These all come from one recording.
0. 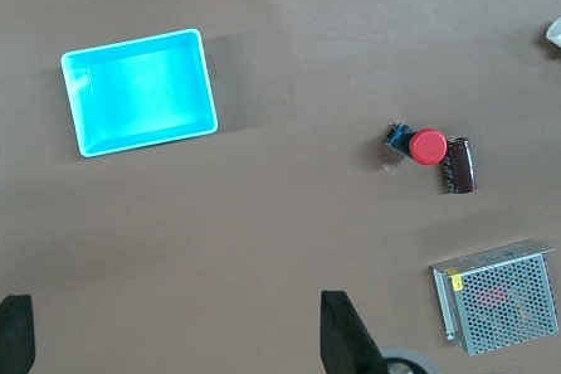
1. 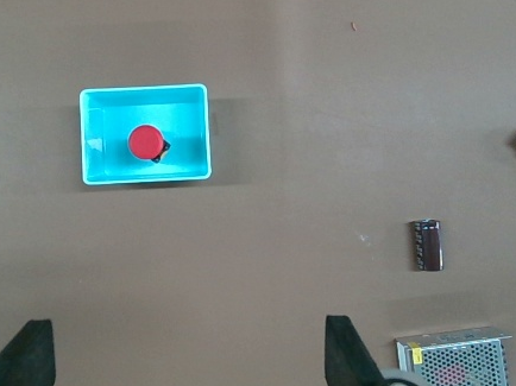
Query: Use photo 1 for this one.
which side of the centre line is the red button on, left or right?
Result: left
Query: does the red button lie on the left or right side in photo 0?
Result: right
